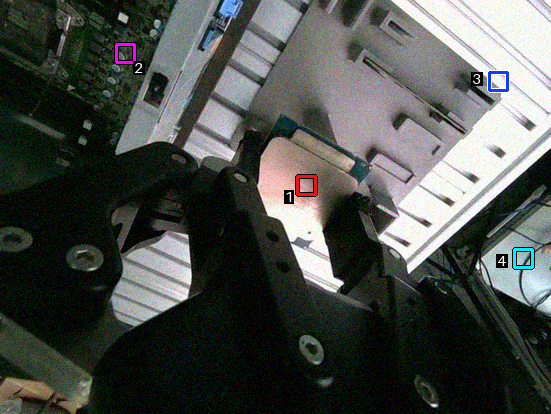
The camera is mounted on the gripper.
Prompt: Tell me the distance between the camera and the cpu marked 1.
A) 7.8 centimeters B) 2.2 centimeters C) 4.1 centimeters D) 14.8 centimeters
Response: D

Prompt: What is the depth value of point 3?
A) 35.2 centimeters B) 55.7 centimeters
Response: A

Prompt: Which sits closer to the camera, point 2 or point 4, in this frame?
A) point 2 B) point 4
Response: A

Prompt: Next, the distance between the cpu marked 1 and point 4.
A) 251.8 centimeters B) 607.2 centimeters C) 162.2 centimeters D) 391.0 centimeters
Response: C

